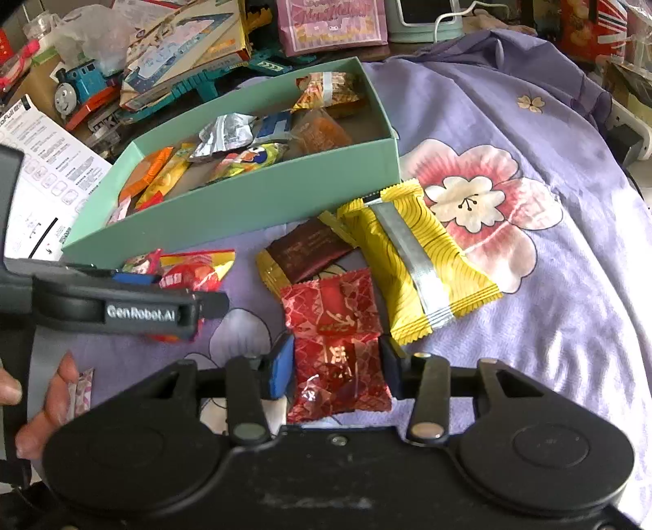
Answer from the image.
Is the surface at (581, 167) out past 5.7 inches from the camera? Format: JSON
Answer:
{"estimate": true}
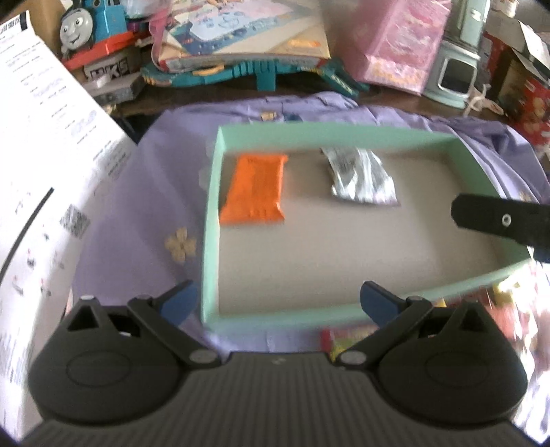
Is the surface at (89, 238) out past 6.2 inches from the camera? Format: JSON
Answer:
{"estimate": true}
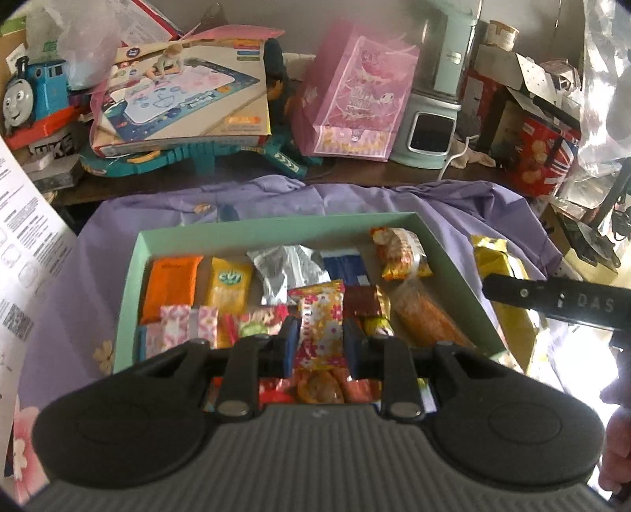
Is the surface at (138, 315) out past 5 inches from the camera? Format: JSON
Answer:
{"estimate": true}
